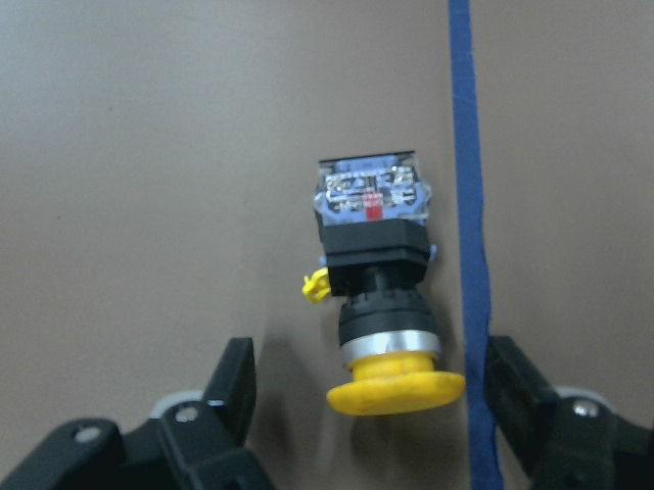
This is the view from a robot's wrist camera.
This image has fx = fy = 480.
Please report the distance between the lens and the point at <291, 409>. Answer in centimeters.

Maybe 15.4 cm.

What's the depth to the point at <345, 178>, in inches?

The depth is 6.0 in.

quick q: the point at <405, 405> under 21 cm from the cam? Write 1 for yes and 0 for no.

1

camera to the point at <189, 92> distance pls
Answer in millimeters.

207 mm, roughly.

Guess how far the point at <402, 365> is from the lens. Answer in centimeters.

Estimated at 12.9 cm.

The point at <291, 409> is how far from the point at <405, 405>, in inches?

Approximately 1.6 in.

